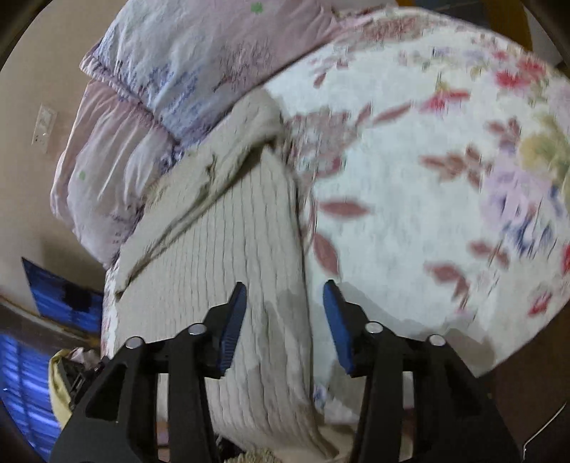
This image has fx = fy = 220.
Q: Give me the range from the camera to the bedspread at pixel column 410, row 199.
a: 22.4 cm
b: 11.0 cm
A: b: 11.0 cm
Q: Give me the range from the camera to point column 353, row 188.
a: 28.6 cm
b: 59.6 cm
c: 13.8 cm
A: c: 13.8 cm
Q: Depth estimate for point column 425, row 337, please.
a: 7.8 cm
b: 4.8 cm
A: a: 7.8 cm
Q: checking depth order, point column 206, row 158 or point column 342, row 225 nearer the camera?
a: point column 342, row 225
b: point column 206, row 158
A: a: point column 342, row 225
